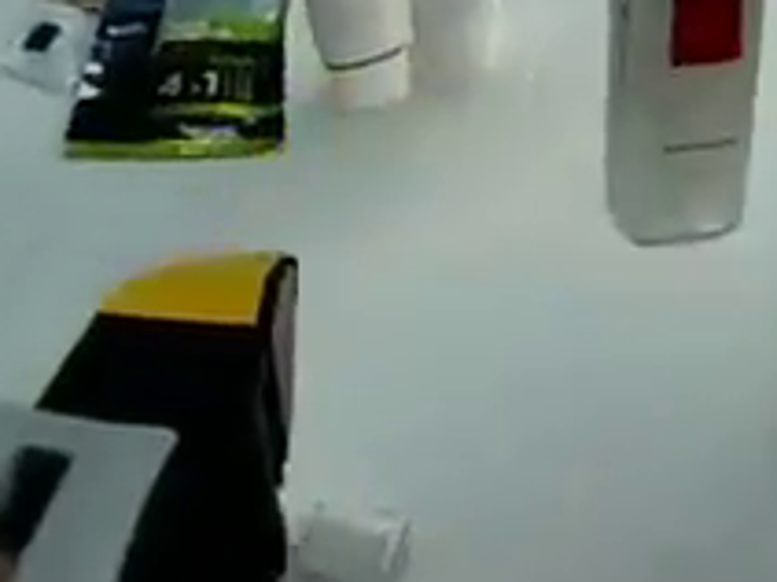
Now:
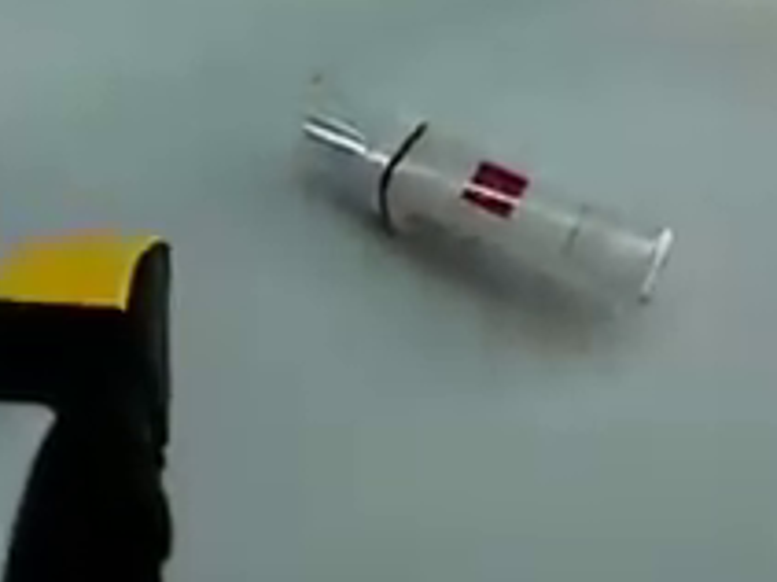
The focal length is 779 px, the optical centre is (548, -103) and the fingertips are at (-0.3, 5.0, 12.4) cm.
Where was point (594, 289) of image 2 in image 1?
[346, 567]
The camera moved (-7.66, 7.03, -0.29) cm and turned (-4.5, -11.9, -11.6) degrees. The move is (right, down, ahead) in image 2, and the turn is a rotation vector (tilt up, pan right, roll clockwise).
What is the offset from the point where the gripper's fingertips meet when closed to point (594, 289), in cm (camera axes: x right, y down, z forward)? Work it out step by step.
Match in image 1: (346, 567)
Lens distortion: too large to triangulate
Depth by eye ≈ 20.0 cm
Right of the camera ≈ 1.3 cm
Down from the camera ≈ 11.1 cm
Offset = (right, down, depth) - fingertips = (1.3, 11.1, 20.0) - (-0.3, 5.0, 12.4) = (1.6, 6.1, 7.6) cm
Between the fingers? no
